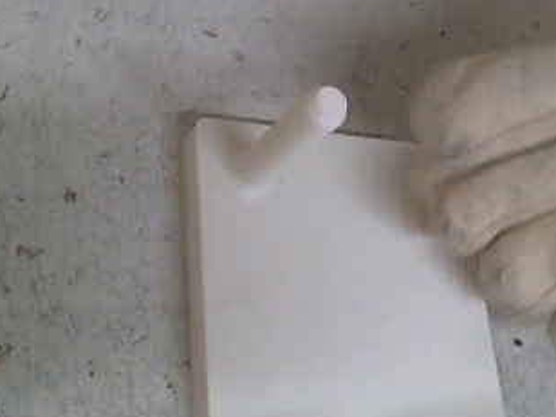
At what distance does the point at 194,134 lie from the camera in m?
0.249

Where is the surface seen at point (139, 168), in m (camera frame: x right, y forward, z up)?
(-0.049, 0.251, 0.014)

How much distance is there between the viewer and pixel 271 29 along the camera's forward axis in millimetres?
297

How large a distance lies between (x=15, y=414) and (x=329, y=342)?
0.338ft

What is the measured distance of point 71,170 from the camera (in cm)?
24.1

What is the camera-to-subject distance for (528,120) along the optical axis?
0.741 feet

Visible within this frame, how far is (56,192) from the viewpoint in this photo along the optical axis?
0.775 ft

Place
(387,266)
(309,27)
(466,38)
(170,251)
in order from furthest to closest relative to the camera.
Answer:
(466,38) → (309,27) → (387,266) → (170,251)

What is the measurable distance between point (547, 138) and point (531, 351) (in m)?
0.116

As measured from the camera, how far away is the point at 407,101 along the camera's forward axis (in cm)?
31.9

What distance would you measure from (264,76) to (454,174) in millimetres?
91

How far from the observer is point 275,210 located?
256 mm

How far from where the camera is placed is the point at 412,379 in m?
0.260

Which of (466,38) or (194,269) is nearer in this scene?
(194,269)

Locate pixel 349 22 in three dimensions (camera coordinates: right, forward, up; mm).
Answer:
(33, 318, 85)

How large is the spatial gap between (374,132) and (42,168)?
139 millimetres

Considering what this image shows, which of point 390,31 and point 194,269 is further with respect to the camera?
point 390,31

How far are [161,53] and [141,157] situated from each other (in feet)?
0.147

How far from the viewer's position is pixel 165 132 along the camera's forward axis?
0.854 ft

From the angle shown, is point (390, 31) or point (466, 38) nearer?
point (390, 31)

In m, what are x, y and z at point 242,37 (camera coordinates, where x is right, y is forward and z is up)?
(-0.015, 0.289, 0.071)

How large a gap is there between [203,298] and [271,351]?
29 mm

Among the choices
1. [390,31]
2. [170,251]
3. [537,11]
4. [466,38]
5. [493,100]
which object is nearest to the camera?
[493,100]
